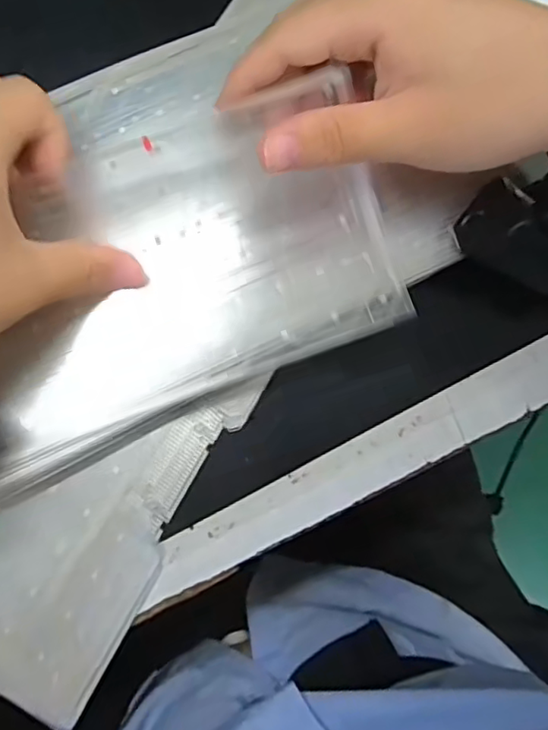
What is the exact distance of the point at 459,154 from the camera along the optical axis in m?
0.207

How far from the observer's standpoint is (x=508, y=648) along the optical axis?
49.3cm

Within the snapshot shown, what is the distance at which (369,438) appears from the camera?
0.288m

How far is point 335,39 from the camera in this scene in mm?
195

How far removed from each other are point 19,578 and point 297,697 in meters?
0.167

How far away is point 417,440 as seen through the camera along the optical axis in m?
0.289

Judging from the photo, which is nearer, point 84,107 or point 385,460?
point 84,107

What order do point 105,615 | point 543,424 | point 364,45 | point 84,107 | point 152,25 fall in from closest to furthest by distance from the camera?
point 364,45 < point 84,107 < point 105,615 < point 152,25 < point 543,424

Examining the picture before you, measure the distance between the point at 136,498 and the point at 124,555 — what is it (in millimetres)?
24

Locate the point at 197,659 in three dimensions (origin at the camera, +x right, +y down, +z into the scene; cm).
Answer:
(-5.5, 19.3, 44.3)

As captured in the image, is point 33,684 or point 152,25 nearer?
point 33,684

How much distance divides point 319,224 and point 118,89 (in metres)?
0.111

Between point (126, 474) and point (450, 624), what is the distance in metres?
0.322

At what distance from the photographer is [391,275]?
256 millimetres

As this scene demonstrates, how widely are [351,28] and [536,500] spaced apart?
1.237 m

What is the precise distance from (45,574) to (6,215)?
0.159 meters

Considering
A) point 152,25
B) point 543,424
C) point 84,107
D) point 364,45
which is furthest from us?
point 543,424

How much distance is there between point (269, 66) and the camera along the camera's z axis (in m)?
0.210

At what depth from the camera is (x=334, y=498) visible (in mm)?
285

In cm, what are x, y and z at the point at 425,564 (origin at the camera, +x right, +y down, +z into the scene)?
(11.5, 14.9, 51.6)

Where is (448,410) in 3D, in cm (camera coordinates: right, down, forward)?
(8.0, 1.8, 29.3)

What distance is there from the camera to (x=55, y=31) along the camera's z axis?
0.344 m
